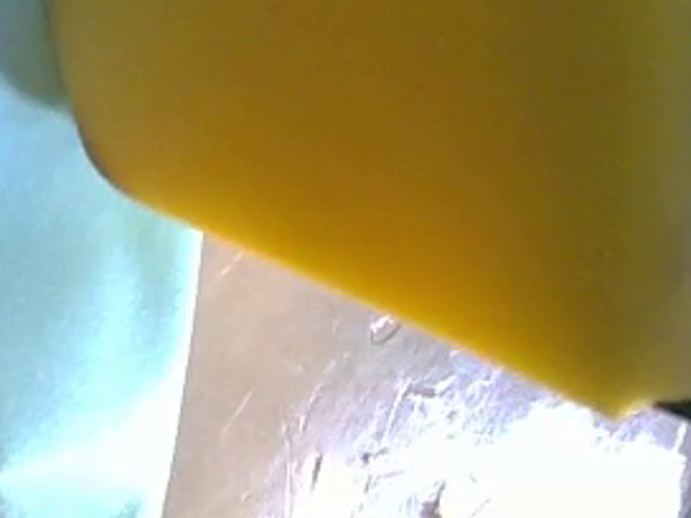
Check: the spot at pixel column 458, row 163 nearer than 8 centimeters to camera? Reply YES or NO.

YES

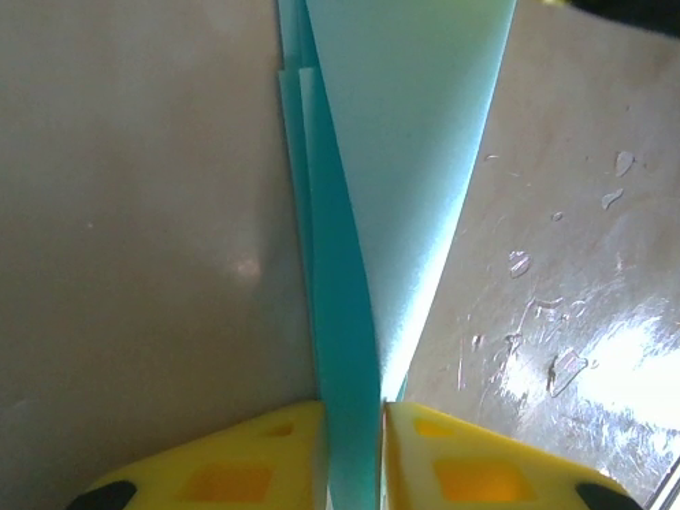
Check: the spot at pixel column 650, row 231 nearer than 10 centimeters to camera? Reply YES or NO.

NO

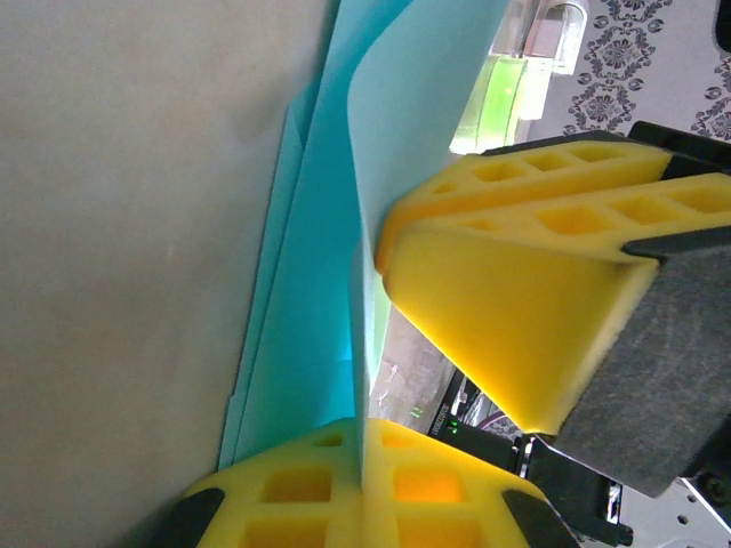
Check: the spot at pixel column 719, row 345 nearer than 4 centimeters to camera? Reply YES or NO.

NO

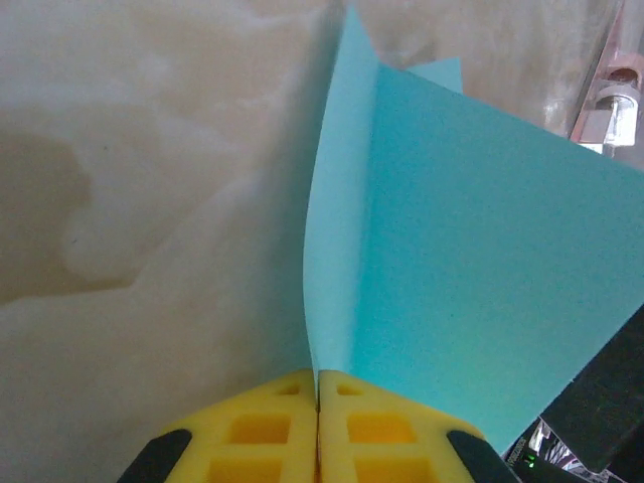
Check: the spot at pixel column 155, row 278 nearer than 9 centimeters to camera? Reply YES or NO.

YES

